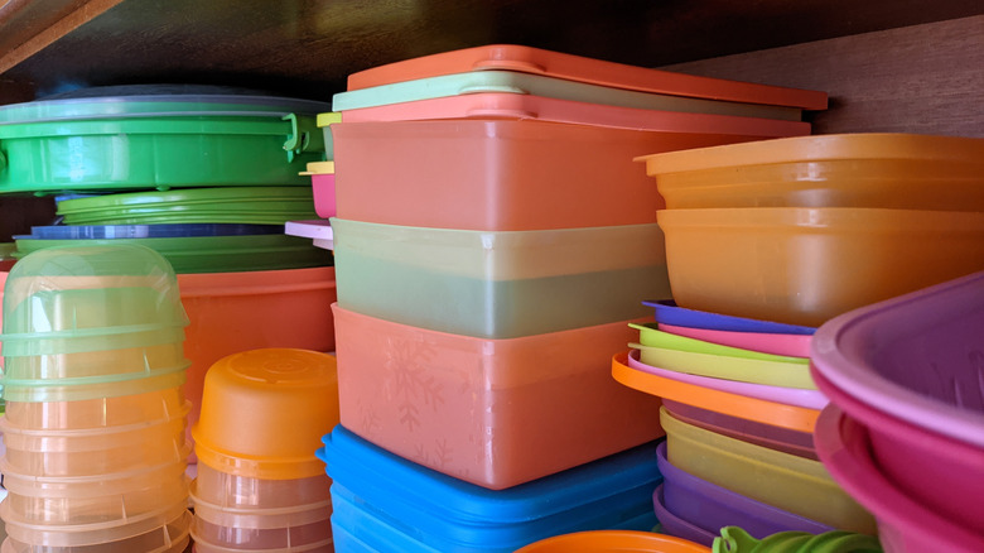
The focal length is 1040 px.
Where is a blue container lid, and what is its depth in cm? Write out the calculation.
Position in the image: (488, 506)
Edges: (332, 479), (650, 501)
Apparent span = sqrt((650 - 332)^2 + (501 - 479)^2) = 319 px
Real span: about 15.6 cm
Depth = focal length * real span / apparent span = 1040 * 15.6 / 319 = 50.9 cm
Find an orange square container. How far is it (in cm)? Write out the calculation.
Position in the image: (501, 174)
Edges: (338, 174), (762, 136)
Apparent span = sqrt((762 - 338)^2 + (174 - 136)^2) = 426 px
Real span: about 20.4 cm
Depth = focal length * real span / apparent span = 1040 * 20.4 / 426 = 49.8 cm
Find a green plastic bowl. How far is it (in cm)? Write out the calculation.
Position in the image: (212, 253)
Edges: (18, 245), (331, 255)
Apparent span = sqrt((331 - 18)^2 + (255 - 245)^2) = 313 px
Real span: about 22.9 cm
Depth = focal length * real span / apparent span = 1040 * 22.9 / 313 = 76.1 cm
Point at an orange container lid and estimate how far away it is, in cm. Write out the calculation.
Position in the image: (587, 75)
Edges: (352, 75), (825, 94)
Apparent span = sqrt((825 - 352)^2 + (94 - 75)^2) = 473 px
Real span: about 22.4 cm
Depth = focal length * real span / apparent span = 1040 * 22.4 / 473 = 49.3 cm
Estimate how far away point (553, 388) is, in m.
0.50
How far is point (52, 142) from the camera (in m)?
0.76
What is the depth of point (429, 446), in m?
0.52
